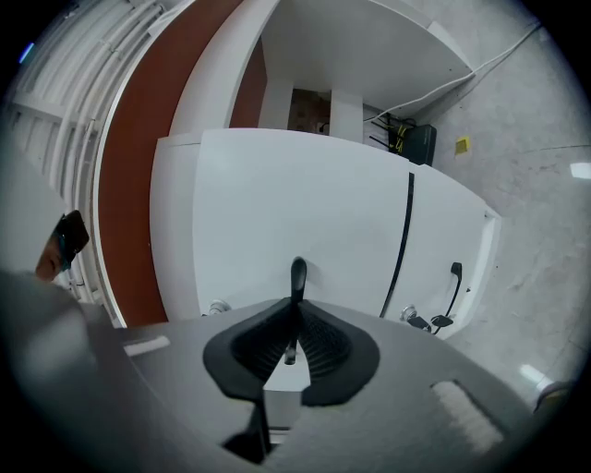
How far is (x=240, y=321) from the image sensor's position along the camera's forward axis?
66 millimetres

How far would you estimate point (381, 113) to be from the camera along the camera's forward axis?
0.541m

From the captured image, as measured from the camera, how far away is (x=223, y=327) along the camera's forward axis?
0.192ft

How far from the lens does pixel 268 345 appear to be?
0.074m

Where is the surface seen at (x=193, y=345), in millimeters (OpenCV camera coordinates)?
(-44, 49, 42)

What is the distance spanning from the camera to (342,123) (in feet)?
1.788

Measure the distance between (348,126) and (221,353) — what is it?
0.799 meters

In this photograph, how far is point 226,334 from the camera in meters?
0.054

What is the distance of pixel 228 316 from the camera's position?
0.229 ft

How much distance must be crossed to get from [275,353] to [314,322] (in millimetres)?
37

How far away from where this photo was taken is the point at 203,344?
0.146 ft

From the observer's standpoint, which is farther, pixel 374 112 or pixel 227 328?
pixel 374 112

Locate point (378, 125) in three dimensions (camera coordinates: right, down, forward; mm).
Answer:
(434, -562, 564)

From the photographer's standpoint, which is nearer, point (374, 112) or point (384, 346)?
point (384, 346)

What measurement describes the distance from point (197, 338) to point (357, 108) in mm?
899

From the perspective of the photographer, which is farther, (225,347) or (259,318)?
(259,318)

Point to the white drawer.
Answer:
[277, 202]

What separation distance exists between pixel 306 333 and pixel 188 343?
80mm
